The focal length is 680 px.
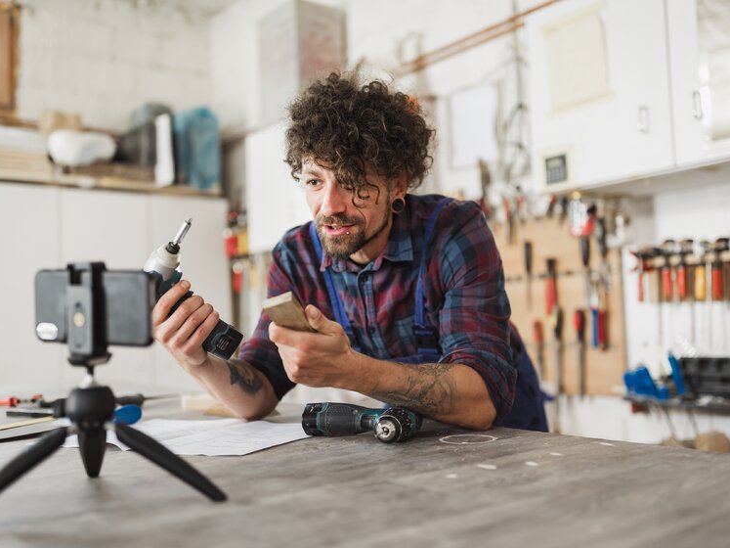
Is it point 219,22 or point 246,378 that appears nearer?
point 246,378

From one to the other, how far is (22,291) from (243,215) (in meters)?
1.37

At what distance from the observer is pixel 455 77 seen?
10.8ft

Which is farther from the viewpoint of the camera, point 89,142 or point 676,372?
point 89,142

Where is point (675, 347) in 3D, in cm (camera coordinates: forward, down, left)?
(248, 27, -115)

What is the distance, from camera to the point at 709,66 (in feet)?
6.65

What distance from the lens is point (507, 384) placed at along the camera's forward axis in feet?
4.48

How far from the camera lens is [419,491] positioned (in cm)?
84

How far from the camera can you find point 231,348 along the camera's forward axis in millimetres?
1342

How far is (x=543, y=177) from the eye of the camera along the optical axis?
8.23ft

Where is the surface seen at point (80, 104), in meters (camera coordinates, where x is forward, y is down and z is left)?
(4.38, -1.09, 1.83)

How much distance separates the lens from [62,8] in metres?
4.34

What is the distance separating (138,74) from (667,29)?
360 centimetres

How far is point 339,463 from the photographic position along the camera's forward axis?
1017 mm

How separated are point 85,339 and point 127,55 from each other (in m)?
4.25

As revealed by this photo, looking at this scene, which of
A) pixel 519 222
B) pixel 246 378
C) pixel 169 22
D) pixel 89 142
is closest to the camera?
pixel 246 378

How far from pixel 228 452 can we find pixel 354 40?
10.6ft

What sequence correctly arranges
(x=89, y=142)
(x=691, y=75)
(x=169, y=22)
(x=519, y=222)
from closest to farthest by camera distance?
(x=691, y=75)
(x=519, y=222)
(x=89, y=142)
(x=169, y=22)

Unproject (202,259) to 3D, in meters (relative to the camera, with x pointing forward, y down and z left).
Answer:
(4.44, -0.09, 1.06)

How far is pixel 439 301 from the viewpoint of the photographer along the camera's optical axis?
154 centimetres

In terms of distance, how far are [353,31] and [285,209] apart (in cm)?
110

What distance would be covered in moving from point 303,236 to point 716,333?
1574 mm

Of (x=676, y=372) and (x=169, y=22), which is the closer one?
(x=676, y=372)
